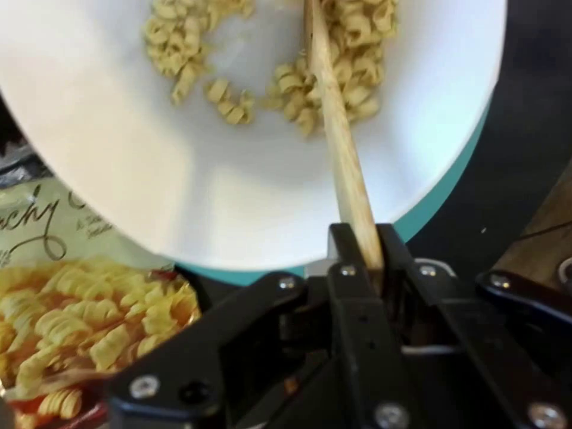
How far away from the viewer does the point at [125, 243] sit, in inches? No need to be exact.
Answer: Around 16in.
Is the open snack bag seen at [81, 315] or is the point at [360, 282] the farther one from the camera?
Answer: The open snack bag seen at [81, 315], it's more distant.
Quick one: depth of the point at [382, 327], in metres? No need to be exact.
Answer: The camera is 0.10m from the point at [382, 327].
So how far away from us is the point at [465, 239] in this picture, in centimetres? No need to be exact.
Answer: Approximately 49cm.
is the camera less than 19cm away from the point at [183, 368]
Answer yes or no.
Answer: Yes
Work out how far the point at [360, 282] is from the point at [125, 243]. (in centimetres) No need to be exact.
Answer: They're about 33cm apart.
